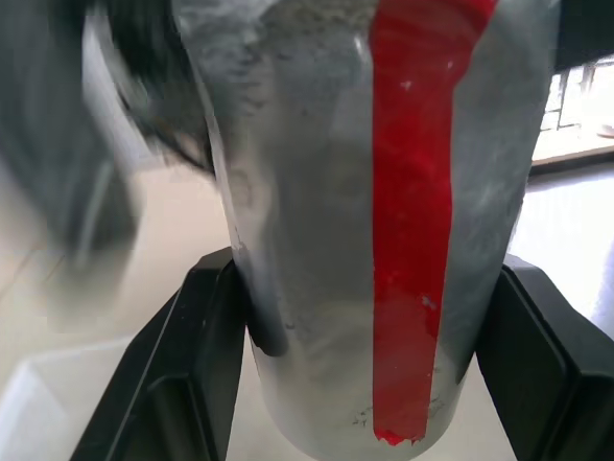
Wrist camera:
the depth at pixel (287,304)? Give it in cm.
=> 6.9
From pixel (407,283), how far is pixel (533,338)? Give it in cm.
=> 2.3
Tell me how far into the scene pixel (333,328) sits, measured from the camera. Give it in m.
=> 0.067
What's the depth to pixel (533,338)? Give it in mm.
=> 64
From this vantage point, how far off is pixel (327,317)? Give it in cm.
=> 6.7
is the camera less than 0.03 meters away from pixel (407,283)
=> no
